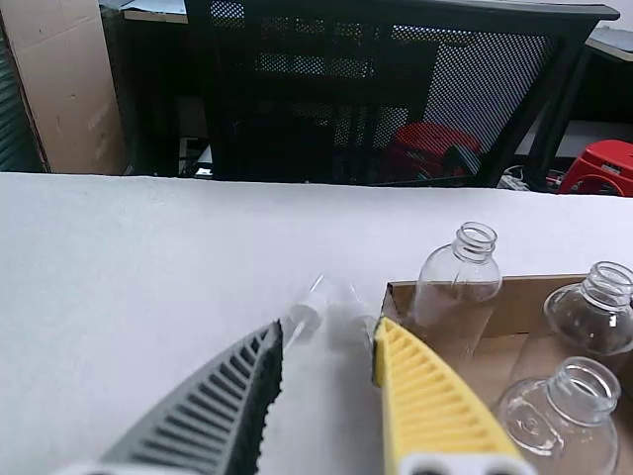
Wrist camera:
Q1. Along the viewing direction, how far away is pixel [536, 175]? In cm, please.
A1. roughly 252.8 cm

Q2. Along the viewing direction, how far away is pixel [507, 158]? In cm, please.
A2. roughly 69.4 cm

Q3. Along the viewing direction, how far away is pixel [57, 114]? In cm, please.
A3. roughly 116.9 cm

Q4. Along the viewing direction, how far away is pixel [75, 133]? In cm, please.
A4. roughly 125.5 cm

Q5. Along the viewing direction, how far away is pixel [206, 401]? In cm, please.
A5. roughly 9.4 cm

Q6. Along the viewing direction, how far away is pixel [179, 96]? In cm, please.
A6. roughly 208.5 cm

